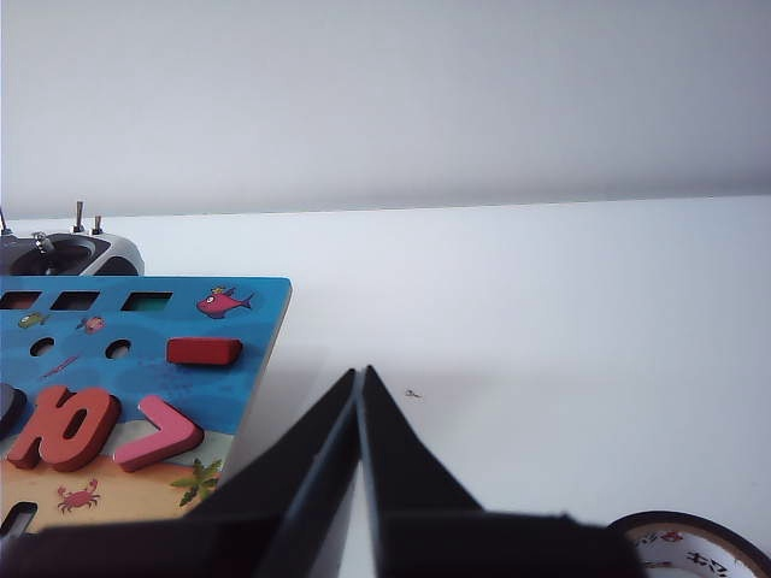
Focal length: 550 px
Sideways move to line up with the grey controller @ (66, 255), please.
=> 21.9 cm to the left
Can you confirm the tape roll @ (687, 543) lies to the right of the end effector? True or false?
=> true
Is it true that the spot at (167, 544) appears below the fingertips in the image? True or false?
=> true
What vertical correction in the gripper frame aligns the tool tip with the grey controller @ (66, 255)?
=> 6.1 cm down
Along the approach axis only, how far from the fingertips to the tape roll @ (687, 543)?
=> 2.2 cm
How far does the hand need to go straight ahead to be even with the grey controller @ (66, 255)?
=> 24.8 cm
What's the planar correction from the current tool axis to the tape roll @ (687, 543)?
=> 11.1 cm to the right, 8.2 cm down
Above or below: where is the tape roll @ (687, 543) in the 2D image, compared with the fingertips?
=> below
